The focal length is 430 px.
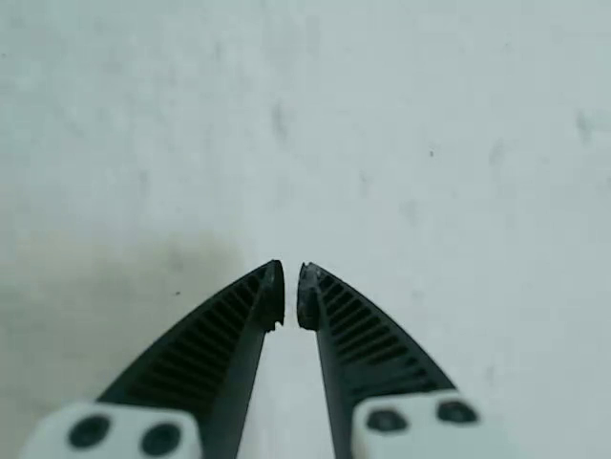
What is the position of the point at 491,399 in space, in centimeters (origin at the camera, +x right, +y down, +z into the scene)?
(7.9, 7.3, 18.1)

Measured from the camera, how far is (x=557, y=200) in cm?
20.7

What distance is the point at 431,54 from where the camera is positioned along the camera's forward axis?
19.1cm

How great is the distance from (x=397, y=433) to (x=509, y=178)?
159 millimetres

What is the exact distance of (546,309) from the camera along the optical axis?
19.7 centimetres

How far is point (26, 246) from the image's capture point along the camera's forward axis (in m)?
0.129

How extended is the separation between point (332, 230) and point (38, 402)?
10.8 cm

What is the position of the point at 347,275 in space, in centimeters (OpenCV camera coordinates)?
(1.8, 2.0, 16.5)

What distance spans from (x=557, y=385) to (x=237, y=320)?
164mm

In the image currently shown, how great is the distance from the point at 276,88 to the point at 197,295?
81 mm

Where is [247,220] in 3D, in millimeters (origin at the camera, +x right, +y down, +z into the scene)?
(-19, -1, 153)

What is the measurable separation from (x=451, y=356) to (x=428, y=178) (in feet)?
0.241

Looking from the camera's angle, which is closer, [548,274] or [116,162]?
[116,162]

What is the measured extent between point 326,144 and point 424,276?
2.62 inches

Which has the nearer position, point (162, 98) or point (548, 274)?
point (162, 98)

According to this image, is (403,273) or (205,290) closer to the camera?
(205,290)

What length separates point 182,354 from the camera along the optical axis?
93 millimetres

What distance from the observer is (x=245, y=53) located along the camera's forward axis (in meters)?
0.161

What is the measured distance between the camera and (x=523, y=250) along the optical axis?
0.644 feet

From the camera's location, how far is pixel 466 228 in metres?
0.187

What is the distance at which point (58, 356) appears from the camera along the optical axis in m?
0.128
